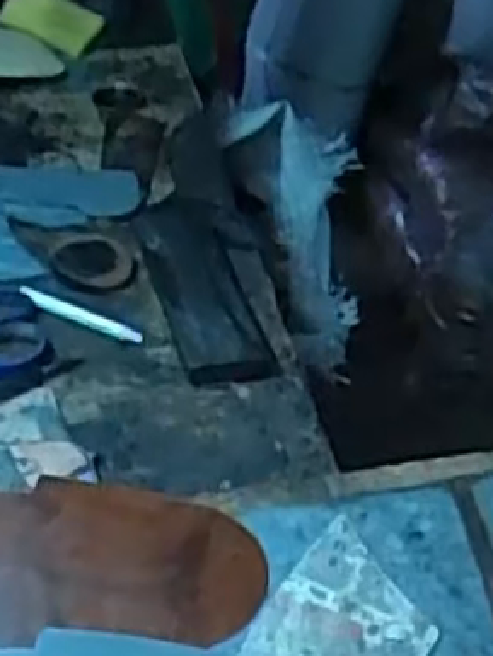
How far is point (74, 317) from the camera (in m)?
0.681
